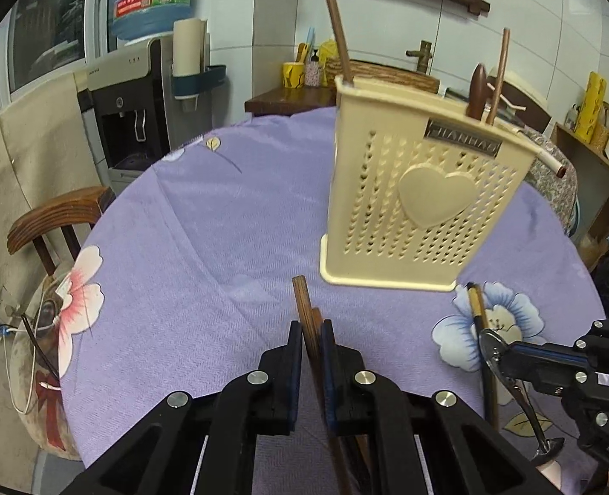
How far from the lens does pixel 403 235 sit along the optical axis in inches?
7.11

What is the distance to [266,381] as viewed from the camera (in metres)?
0.076

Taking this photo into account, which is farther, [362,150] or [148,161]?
[148,161]

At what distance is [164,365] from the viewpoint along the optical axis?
0.157 m

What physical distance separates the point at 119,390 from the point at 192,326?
82 millimetres

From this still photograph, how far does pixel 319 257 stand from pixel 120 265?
0.668ft

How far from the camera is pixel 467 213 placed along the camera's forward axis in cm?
15.8

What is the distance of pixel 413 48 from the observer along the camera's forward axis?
30.72 inches

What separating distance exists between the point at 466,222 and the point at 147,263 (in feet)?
0.923

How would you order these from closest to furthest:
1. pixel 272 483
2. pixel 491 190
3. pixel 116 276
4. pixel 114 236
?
pixel 272 483 → pixel 491 190 → pixel 116 276 → pixel 114 236

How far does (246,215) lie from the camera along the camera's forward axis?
280mm

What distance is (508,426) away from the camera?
12.0 centimetres

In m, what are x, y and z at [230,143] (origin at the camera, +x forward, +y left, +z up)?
(0.409, 0.126, 0.178)

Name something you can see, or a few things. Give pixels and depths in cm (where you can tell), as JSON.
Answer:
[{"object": "purple flowered tablecloth", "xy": [211, 238], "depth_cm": 25.2}, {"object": "cream perforated utensil holder", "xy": [415, 199], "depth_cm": 15.5}, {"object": "wooden chair", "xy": [57, 221]}, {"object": "water dispenser", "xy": [134, 101]}, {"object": "brown chopstick", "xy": [302, 297]}]

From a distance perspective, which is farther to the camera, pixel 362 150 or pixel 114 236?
pixel 114 236

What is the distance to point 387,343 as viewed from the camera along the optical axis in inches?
7.16

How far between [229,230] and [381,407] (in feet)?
0.765

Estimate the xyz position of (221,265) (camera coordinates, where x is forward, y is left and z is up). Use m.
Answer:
(0.229, 0.075, -0.016)
